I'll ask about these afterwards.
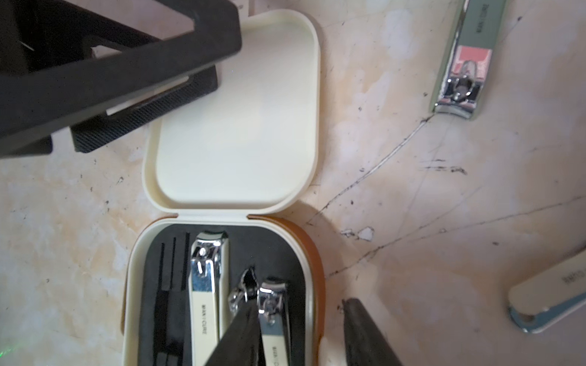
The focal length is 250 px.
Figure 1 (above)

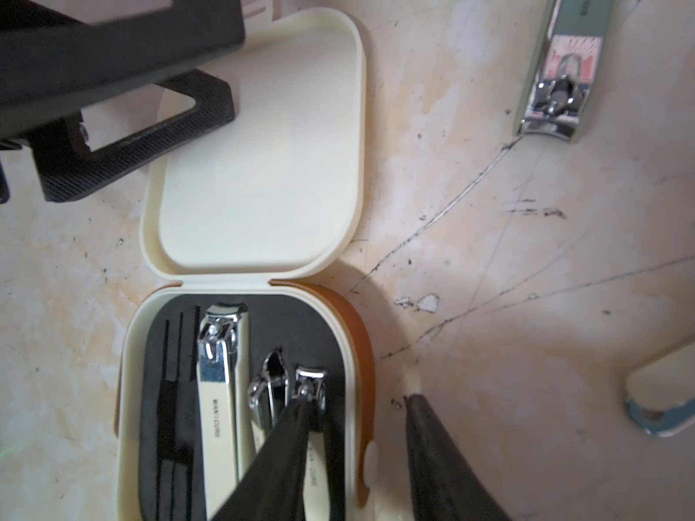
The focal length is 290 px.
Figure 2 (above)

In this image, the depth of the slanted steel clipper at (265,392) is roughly 11 centimeters.
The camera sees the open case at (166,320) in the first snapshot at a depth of 14 centimeters.
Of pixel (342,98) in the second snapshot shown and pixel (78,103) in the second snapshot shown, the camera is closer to pixel (78,103) in the second snapshot shown.
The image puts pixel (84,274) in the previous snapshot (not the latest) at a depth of 18 centimeters.
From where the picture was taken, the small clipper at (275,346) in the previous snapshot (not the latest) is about 11 centimeters away.
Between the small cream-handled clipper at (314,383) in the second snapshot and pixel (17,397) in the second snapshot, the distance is 21 centimeters.
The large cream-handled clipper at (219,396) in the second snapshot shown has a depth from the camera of 11 centimeters.
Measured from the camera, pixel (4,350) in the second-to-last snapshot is 20 centimeters away.
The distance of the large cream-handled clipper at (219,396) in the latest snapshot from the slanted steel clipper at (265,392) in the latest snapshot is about 2 centimeters.
